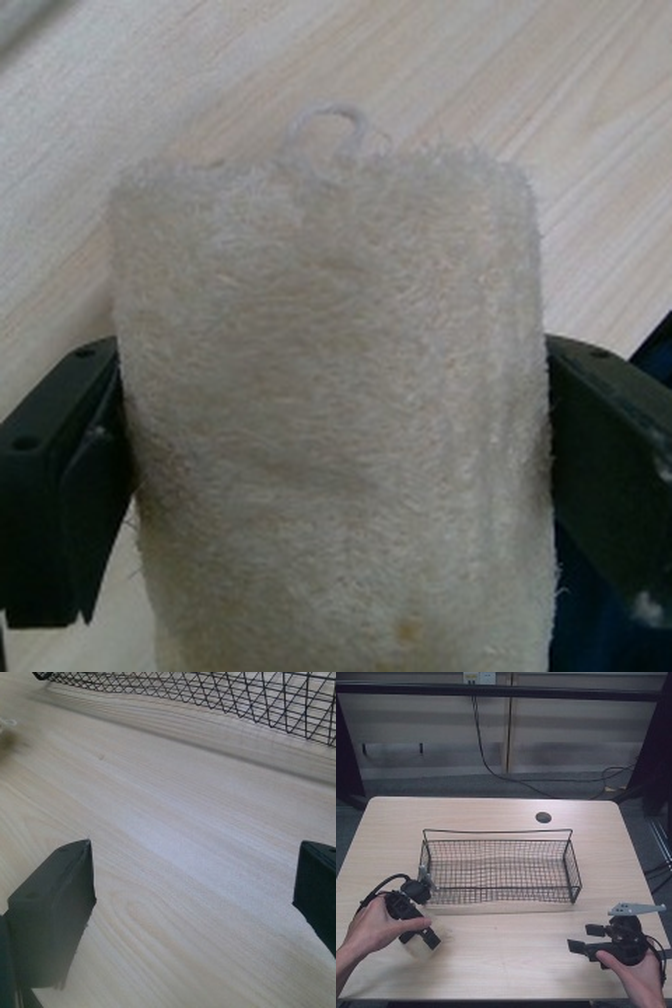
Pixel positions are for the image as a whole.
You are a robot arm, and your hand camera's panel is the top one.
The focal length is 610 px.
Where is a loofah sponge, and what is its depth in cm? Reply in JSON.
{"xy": [328, 420], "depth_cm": 7.3}
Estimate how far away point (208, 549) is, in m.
0.079
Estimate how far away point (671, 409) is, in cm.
7.4
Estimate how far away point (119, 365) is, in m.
0.091
